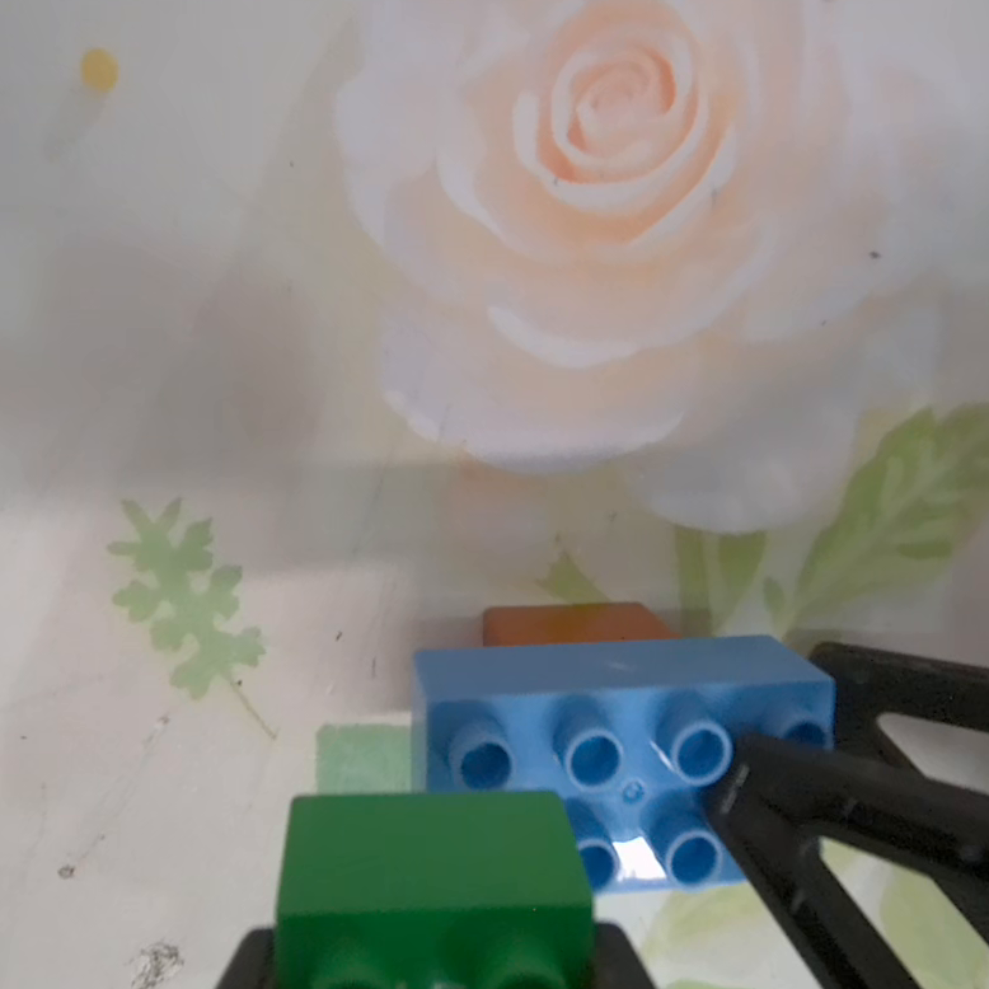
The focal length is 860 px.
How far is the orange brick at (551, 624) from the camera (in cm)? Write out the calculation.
Real span ~ 3.6 cm
Edges: (483, 627), (661, 620)
Span in pixels = sqrt((661 - 483)**2 + (627 - 620)**2) = 178 px
Depth = focal length * real span / span in pixels = 860 * 3.6 / 178 = 17.4 cm
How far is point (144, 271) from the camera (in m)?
0.149
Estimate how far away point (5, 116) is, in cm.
14.2
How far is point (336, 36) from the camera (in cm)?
14.7
